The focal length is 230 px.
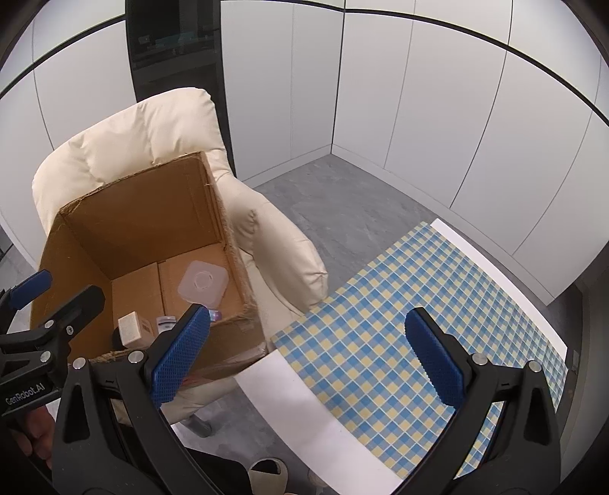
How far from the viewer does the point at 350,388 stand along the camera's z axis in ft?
0.901

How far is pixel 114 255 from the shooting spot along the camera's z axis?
0.354m

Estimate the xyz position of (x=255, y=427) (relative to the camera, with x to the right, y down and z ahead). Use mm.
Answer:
(-158, 590, 550)

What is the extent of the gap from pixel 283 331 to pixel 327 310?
7.6 cm

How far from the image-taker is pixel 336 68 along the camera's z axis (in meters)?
1.131

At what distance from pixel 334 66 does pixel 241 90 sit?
25.06 inches

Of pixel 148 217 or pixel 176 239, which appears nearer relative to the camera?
pixel 148 217

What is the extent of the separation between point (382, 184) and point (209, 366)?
1.398 meters

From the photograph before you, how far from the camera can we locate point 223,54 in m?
0.690

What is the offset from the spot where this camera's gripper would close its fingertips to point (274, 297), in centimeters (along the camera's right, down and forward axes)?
(-5.9, 6.9, 29.1)

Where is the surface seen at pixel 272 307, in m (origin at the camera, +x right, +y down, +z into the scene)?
(-0.059, 0.121, 0.408)

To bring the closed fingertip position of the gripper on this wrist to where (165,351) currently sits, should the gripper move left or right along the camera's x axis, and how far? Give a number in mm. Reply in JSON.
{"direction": "left", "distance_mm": 53}

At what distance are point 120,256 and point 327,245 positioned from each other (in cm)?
84.1

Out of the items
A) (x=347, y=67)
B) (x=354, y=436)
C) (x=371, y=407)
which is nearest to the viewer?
(x=354, y=436)

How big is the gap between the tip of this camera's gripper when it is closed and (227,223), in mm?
143

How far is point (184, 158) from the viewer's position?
31.7 centimetres

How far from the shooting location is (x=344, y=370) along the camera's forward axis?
0.294 metres

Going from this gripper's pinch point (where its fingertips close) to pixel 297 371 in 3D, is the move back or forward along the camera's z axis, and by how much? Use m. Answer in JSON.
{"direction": "forward", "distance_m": 0.162}

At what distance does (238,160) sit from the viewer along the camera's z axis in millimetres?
1127

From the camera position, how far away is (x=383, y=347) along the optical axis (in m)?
0.315

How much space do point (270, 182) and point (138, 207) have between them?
3.535 feet

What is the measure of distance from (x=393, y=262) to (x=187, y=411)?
0.469m

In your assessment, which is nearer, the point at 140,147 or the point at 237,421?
the point at 140,147

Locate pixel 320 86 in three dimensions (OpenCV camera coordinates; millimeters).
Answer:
(85, -899, 1156)

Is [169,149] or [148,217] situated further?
[169,149]

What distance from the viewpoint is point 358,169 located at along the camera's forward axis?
1491 mm

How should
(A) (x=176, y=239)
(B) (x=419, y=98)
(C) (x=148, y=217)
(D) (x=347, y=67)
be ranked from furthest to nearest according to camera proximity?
(D) (x=347, y=67), (B) (x=419, y=98), (A) (x=176, y=239), (C) (x=148, y=217)
